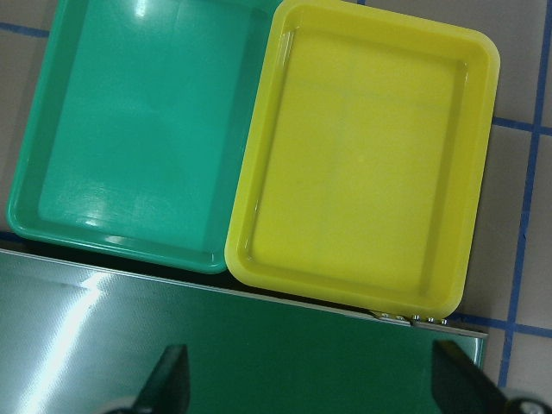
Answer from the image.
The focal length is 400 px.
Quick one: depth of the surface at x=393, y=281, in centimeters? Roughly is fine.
Roughly 46cm.
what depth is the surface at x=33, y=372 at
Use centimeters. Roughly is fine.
Roughly 37cm.
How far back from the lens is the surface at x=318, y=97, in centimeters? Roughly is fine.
Roughly 47cm.
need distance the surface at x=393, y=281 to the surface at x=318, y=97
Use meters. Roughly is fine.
Roughly 0.23m.
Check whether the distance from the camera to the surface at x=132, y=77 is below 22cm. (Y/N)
N.
